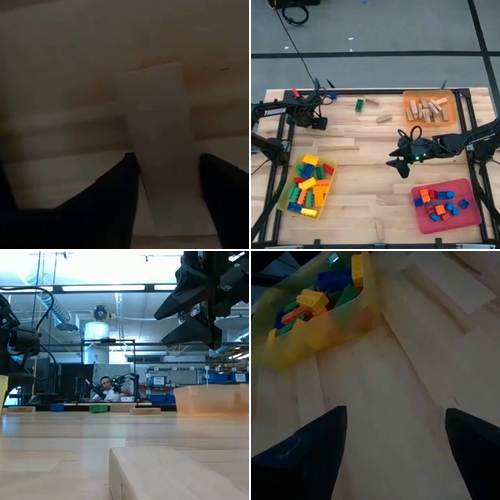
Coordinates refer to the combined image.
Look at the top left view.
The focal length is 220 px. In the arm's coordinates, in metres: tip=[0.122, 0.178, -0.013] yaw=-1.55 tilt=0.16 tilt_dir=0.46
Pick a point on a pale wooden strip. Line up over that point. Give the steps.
Pale wooden strip: pixel (160, 149)
Spot straight below the gripper: (172, 165)
Offset right in the picture ≈ -0.006 m
Offset up in the picture ≈ 0.012 m
Picture right, in the arm's axes = (cos(yaw), sin(yaw)) = (cos(-1.55), sin(-1.55)) = (0.021, -1.000)
Picture up, in the arm's axes = (-sin(yaw), cos(yaw)) = (1.000, 0.021)
Move = offset right * picture right + offset up * picture up = -0.006 * (0.021, -1.000) + 0.012 * (1.000, 0.021) = (0.012, 0.006) m
Target = tip + move = (0.122, 0.178) + (0.012, 0.006) = (0.134, 0.184) m
Length of the move = sqrt(0.012^2 + 0.006^2) = 0.013 m
Lined up to begin with (within 0.02 m)? 0.013 < 0.02, so yes
